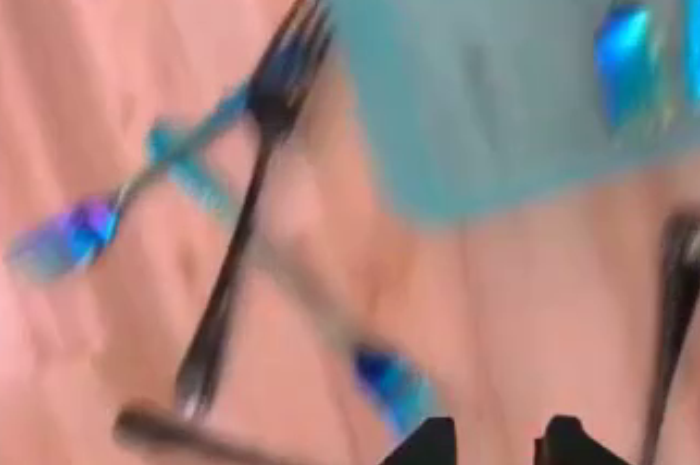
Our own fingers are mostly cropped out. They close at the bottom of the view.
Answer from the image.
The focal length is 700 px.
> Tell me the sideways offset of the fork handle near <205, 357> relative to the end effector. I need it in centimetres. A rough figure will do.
12 cm left
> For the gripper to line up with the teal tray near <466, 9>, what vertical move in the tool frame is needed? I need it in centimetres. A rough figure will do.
8 cm up
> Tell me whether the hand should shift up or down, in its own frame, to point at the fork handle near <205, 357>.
down
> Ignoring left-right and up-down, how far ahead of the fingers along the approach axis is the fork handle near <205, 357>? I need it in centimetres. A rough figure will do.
approx. 21 cm
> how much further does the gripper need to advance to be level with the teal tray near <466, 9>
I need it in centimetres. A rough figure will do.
approx. 21 cm
